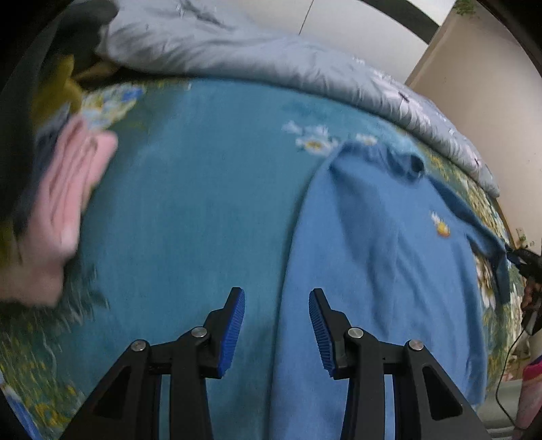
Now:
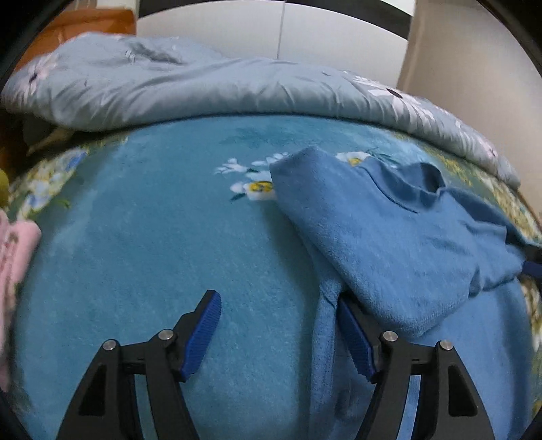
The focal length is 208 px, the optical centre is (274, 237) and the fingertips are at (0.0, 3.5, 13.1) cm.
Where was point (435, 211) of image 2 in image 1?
[415, 186]
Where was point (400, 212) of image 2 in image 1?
[393, 183]
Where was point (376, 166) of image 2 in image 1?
[384, 149]
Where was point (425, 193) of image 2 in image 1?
[411, 173]
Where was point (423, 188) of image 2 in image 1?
[410, 169]
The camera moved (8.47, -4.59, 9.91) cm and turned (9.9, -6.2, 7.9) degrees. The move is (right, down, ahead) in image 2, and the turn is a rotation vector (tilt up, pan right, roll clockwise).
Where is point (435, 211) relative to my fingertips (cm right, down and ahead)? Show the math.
Same point in image 1: (415, 186)
Lens distortion: too large to triangulate
Depth by eye ≈ 18.4 cm
Right of the camera ≈ 18.5 cm
Down from the camera ≈ -3.0 cm
From the fingertips = (right, down, depth) − fingertips = (18.5, -3.0, 18.4) − (0.0, 3.5, 13.1) = (18.5, -6.5, 5.3) cm
Between the fingers? no
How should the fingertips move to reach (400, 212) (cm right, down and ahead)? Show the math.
Same point in image 1: (393, 183)
Lens distortion: too large to triangulate
Depth by eye ≈ 17.5 cm
Right of the camera ≈ 12.3 cm
Down from the camera ≈ -2.5 cm
From the fingertips = (right, down, depth) − fingertips = (12.3, -2.5, 17.5) − (0.0, 3.5, 13.1) = (12.3, -6.0, 4.4) cm
Between the fingers? no
